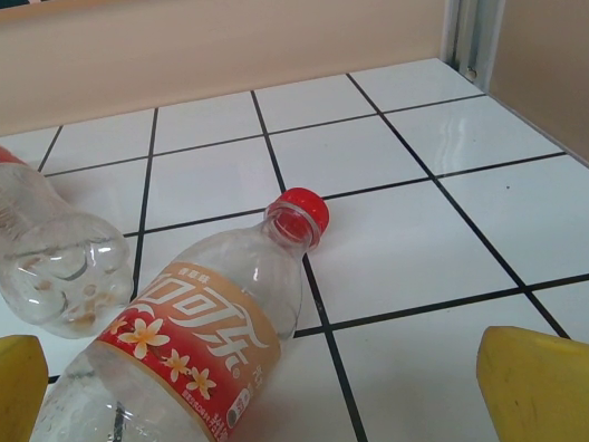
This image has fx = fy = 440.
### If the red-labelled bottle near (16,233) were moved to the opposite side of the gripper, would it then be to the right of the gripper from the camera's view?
yes

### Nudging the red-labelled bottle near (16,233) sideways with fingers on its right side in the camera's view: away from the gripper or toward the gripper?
away from the gripper

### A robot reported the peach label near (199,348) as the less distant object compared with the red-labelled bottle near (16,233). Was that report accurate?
yes

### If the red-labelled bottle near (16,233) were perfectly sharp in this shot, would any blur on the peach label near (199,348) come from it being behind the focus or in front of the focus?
in front of the focus

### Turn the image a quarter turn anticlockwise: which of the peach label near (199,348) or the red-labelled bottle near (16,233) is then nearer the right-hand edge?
the peach label

